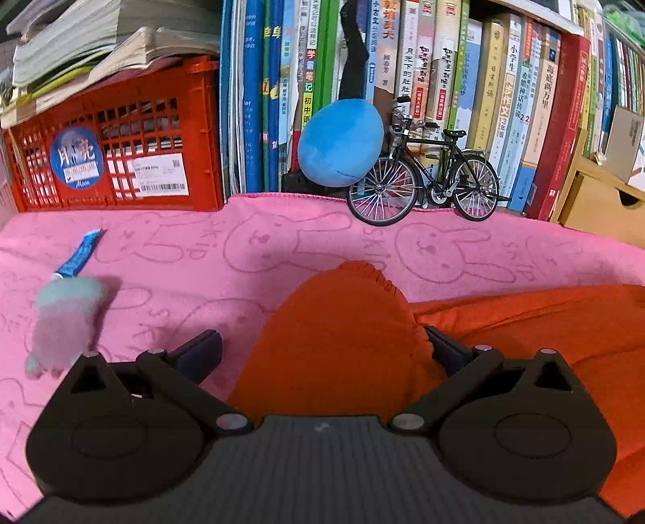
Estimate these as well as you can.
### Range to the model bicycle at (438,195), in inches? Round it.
approximately 10 in

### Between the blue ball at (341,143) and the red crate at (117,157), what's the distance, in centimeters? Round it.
approximately 22 cm

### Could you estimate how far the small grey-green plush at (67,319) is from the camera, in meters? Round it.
approximately 0.13 m

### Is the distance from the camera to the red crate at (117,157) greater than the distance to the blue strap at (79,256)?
yes

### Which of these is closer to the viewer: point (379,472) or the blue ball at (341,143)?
point (379,472)

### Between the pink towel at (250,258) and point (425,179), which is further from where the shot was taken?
point (425,179)

